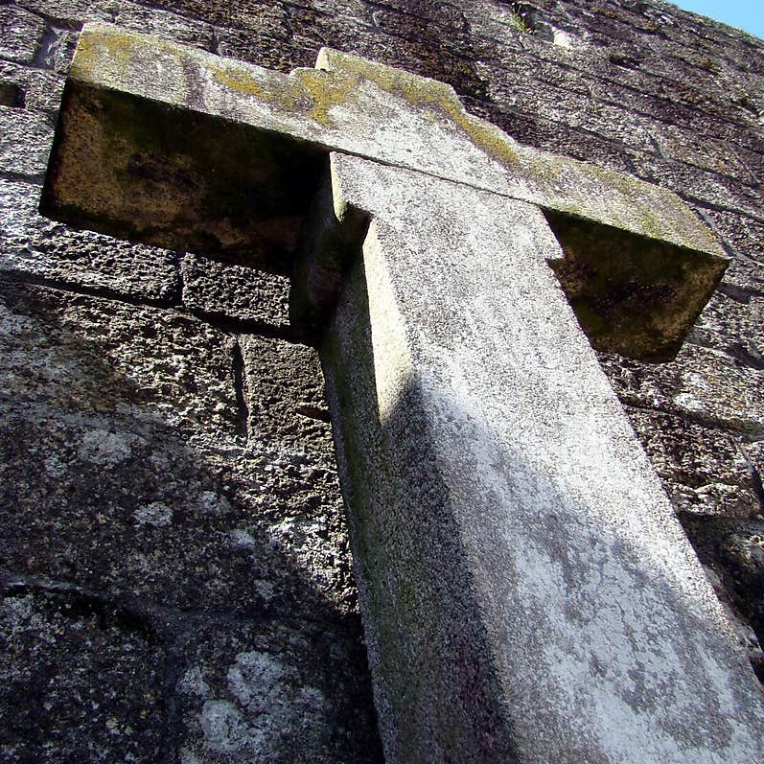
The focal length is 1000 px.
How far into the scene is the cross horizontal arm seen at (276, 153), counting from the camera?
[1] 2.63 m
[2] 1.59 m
2

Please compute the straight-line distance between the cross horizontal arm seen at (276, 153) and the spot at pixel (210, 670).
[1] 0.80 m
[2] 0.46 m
1

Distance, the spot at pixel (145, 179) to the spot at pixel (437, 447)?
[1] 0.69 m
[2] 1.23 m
1

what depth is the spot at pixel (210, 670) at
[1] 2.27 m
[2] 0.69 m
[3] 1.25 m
3

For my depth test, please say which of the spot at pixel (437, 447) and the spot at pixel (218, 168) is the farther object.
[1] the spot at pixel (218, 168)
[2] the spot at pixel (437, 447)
1

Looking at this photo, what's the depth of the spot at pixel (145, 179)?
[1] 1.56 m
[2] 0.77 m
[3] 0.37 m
1

